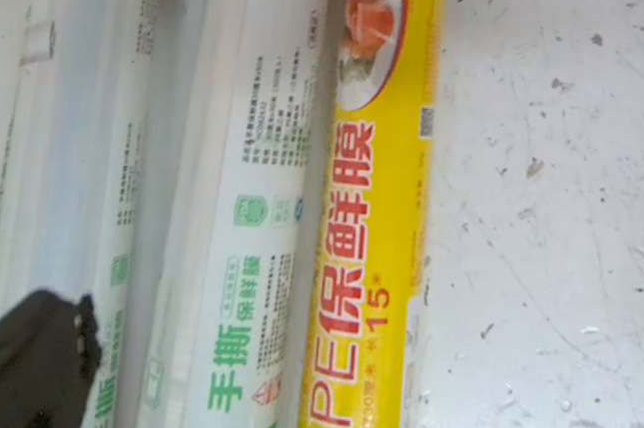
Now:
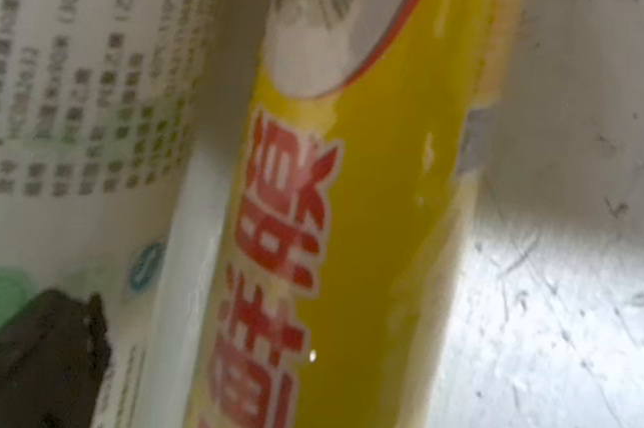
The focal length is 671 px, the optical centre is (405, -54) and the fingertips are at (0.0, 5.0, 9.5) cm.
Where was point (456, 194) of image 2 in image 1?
[425, 144]
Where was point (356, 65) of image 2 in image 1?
[375, 92]
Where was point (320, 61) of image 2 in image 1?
[361, 93]
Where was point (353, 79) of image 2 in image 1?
[375, 97]
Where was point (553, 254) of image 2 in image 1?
[477, 201]
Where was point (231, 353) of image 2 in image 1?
[336, 227]
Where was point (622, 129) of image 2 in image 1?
[497, 132]
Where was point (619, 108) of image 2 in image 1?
[494, 123]
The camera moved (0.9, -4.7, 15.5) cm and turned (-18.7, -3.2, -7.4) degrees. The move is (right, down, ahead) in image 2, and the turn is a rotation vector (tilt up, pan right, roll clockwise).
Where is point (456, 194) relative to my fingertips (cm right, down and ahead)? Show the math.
Match in image 1: (425, 144)
Lens distortion: small
Corrected for the turn = (425, 144) rotated by (18.7, 3.2, 7.4) degrees = (450, -76)
Shift in y = -76 − 194 = -270 px
Pixels from centre = -76 − (-54) = -22 px
Depth = (focal length × move down − pixels from centre × move ahead) / shift = (671 × (-4.7) − (-22) × 15.5) / (-270) = (-3153.7 − (-341)) / (-270) = -2812.7 / (-270) = 10.4 cm
Right of the camera ≈ 0.8 cm
Down from the camera ≈ 3.6 cm
Offset = (right, down, depth) − fingertips = (0.8, 3.6, 10.4) − (0.0, 5.0, 9.5) = (0.8, -1.4, 0.9) cm
Is that point where the fingertips would close? maybe
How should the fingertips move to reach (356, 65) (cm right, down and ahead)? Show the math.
Match in image 1: (375, 92)
Lens distortion: small, but non-square pixels can throw off triangulation
Depth ≈ 9.3 cm
Right of the camera = (x − centre x) × depth / focal length = (356 − 405) × 9.3 / 671 = -0.7 cm
Down from the camera = (y − centre y) × depth / focal length = (65 − (-54)) × 9.3 / 671 = 1.6 cm
Offset = (right, down, depth) − fingertips = (-0.7, 1.6, 9.3) − (0.0, 5.0, 9.5) = (-0.7, -3.4, -0.2) cm
Is that point where the fingertips would close? no
